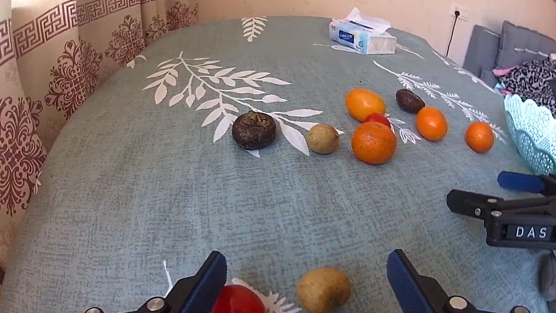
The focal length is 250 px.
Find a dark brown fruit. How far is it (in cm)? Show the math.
Location: (253, 131)
Edge pixels: (231, 130), (276, 130)
Size in pixels = 276 - 231 = 45 px
Physical size ≈ 4.0 cm
Distance = focal length × physical size / size in pixels = 250 × 4.0 / 45 = 22.2 cm
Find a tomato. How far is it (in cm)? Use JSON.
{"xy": [238, 312], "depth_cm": 9.7}
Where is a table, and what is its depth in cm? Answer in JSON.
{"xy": [150, 210], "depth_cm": 15.3}
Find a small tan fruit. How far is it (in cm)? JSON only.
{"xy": [322, 291], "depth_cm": 11.3}
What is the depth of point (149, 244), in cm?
13.5
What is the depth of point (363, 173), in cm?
20.0
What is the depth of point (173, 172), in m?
0.182
